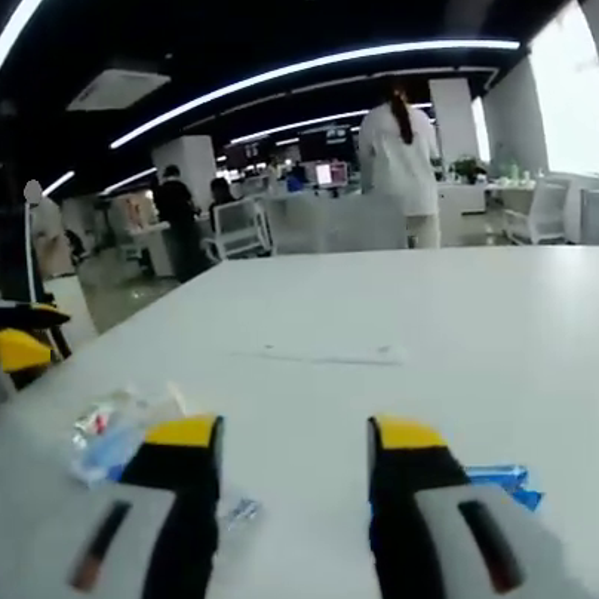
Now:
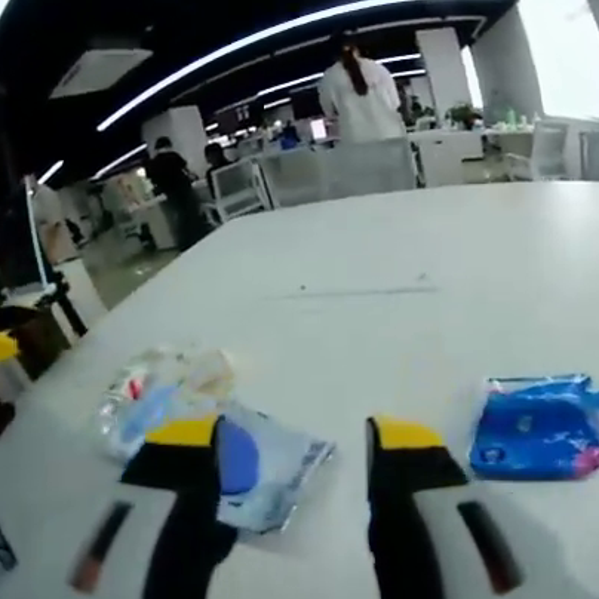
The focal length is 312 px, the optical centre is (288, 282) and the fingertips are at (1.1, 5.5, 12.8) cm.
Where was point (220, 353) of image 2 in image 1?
[177, 405]
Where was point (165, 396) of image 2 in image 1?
[124, 436]
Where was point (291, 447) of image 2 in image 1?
[229, 497]
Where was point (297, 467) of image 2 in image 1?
[230, 515]
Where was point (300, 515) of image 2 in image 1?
[230, 554]
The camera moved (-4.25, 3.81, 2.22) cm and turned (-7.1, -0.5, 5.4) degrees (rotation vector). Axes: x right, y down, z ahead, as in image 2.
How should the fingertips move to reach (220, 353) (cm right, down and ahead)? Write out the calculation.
In image 1: (177, 405)
Lens distortion: too large to triangulate
Depth by eye ≈ 34.5 cm
Right of the camera ≈ -7.9 cm
Down from the camera ≈ 8.1 cm
From the fingertips = (right, down, depth) − fingertips = (-7.9, 8.1, 34.5) − (1.1, 5.5, 12.8) = (-9.0, 2.6, 21.7) cm
Would closing now pinch that exact spot? no
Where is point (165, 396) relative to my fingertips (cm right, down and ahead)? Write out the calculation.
In image 1: (124, 436)
Lens distortion: too large to triangulate
Depth by eye ≈ 30.9 cm
Right of the camera ≈ -13.7 cm
Down from the camera ≈ 12.6 cm
From the fingertips = (right, down, depth) − fingertips = (-13.7, 12.6, 30.9) − (1.1, 5.5, 12.8) = (-14.8, 7.1, 18.1) cm
Would closing now pinch that exact spot? no
